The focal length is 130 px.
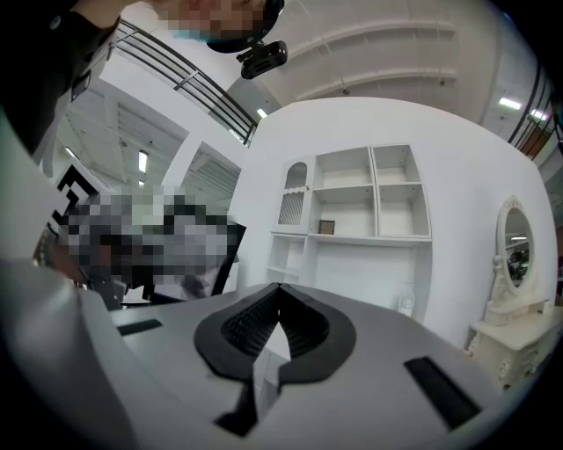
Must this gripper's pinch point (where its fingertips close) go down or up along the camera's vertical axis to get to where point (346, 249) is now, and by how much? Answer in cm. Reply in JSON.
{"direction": "down", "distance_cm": 13.9}

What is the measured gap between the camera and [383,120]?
0.930 m

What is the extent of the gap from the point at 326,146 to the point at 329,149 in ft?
0.220

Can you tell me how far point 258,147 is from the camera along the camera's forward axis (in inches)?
77.29

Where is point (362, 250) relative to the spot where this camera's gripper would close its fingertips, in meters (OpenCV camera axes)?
(0.571, 0.143, 0.715)

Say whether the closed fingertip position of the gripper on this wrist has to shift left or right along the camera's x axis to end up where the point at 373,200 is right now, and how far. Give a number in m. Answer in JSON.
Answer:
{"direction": "right", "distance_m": 0.574}

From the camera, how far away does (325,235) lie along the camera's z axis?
29.39 inches

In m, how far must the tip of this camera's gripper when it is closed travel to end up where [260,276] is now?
1.219

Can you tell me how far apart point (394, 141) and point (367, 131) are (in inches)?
11.27

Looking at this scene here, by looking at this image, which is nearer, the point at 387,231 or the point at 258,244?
the point at 387,231

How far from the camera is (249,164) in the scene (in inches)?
76.34

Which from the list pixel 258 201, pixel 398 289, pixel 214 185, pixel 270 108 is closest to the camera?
pixel 398 289

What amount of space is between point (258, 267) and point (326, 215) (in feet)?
2.661

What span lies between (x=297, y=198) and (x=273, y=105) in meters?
4.582

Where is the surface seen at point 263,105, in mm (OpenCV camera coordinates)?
(-588, -3957, 3591)

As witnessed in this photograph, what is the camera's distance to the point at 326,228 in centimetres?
97.0

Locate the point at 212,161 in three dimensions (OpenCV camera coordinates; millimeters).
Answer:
(-1204, -1078, 2067)

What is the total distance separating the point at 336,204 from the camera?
0.996m

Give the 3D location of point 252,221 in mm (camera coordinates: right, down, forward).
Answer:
(-322, -6, 1502)

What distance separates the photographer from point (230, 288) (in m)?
1.087

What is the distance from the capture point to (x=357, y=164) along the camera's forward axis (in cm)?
92.4

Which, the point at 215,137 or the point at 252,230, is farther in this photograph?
the point at 215,137

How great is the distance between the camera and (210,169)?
7.596 ft

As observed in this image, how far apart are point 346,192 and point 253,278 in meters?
1.122

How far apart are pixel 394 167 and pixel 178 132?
247.9 centimetres

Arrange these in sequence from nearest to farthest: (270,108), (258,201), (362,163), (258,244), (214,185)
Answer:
(362,163) < (258,244) < (258,201) < (214,185) < (270,108)
